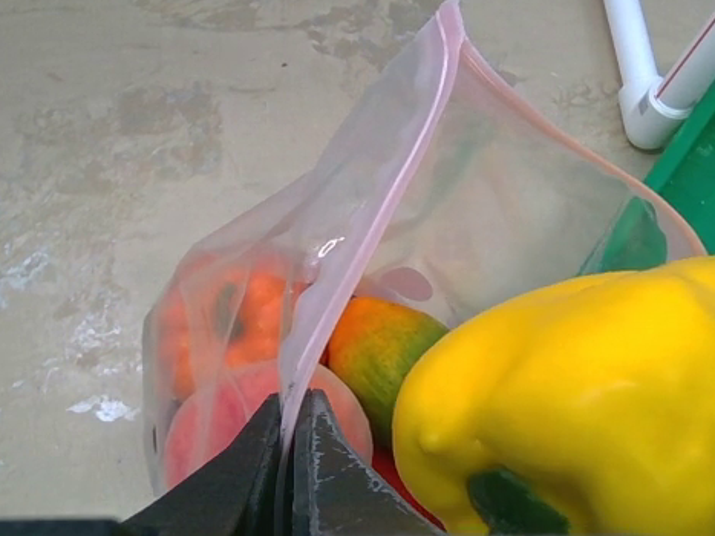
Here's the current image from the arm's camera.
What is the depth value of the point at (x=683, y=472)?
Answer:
10.7 centimetres.
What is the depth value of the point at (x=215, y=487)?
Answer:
8.6 centimetres.
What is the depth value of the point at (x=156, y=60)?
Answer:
49.4 centimetres.
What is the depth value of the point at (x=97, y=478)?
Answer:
37.4 centimetres.
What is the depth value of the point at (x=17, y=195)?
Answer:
44.1 centimetres.
